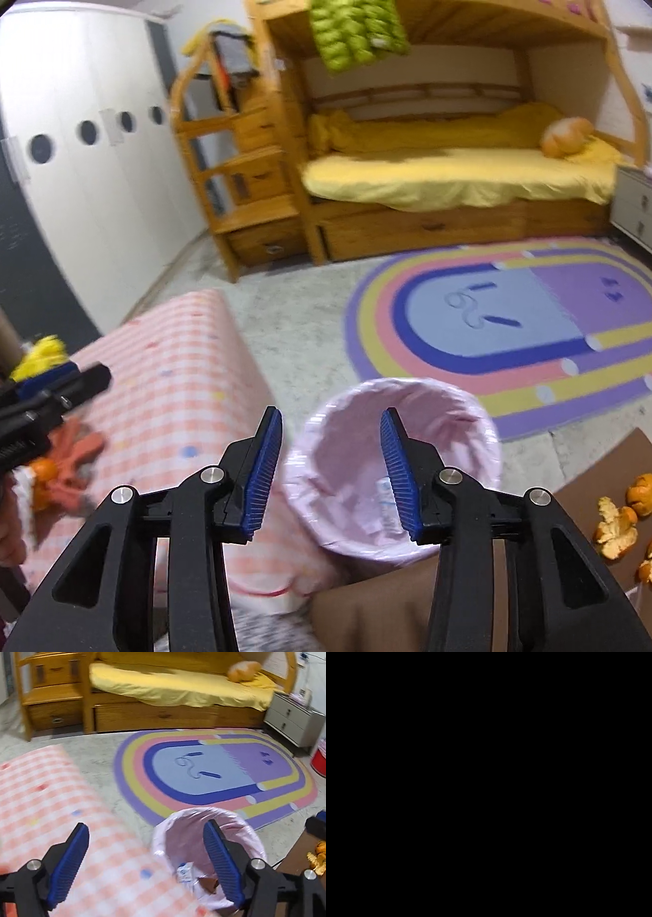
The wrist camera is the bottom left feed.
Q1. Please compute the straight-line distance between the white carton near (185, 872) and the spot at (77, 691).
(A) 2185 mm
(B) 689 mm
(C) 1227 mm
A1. C

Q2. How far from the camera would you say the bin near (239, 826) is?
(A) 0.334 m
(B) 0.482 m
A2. B

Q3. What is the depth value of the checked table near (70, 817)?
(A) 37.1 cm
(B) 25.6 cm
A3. B

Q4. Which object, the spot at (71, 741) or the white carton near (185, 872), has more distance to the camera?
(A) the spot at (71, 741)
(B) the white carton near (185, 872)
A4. A

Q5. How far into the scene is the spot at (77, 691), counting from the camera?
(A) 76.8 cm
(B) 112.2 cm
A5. B

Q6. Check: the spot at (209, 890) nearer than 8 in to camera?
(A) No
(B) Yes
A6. A

